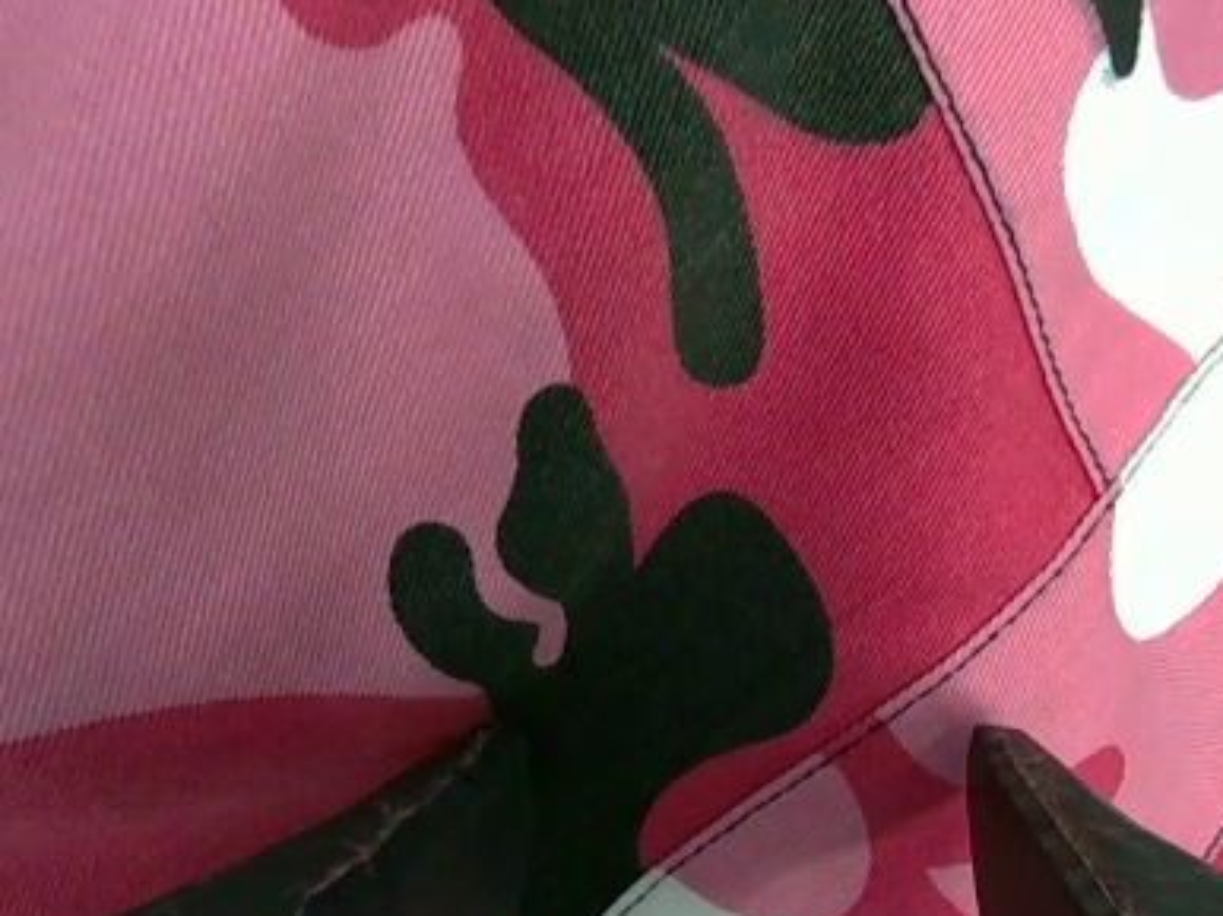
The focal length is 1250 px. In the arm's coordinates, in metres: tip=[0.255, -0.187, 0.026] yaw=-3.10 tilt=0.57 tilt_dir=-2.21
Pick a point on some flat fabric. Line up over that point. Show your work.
Flat fabric: at (844, 381)
Going straight down, the gripper lands at: (742, 754)
Gap right in the picture: about 0.012 m
Gap up in the picture: about 0.045 m
Picture right, in the arm's axes = (cos(yaw), sin(yaw)) = (cos(-3.10), sin(-3.10)) = (-0.999, -0.042)
Picture up, in the arm's axes = (-sin(yaw), cos(yaw)) = (0.042, -0.999)
Move = gap right * picture right + gap up * picture up = 0.012 * (-0.999, -0.042) + 0.045 * (0.042, -0.999) = (-0.010, -0.045) m
Target = tip + move = (0.255, -0.187) + (-0.010, -0.045) = (0.245, -0.232) m
Length of the move = sqrt((-0.010)^2 + (-0.045)^2) = 0.046 m
Already lined up (within 0.02 m)? 0.046 >= 0.02, so no
